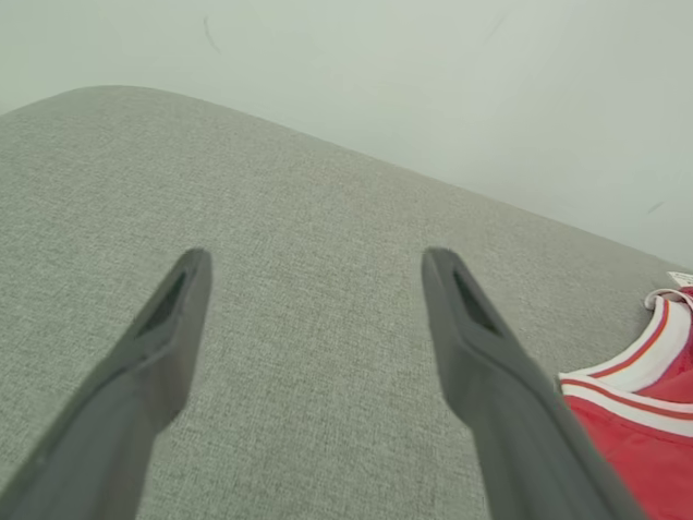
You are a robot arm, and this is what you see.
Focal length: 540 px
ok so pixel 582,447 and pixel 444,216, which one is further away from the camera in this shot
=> pixel 444,216
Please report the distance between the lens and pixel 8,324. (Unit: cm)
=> 20.5
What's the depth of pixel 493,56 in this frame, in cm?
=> 55.7
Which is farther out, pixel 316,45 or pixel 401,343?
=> pixel 316,45
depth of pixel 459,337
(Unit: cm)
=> 8.4
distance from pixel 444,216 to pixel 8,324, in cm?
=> 27.5
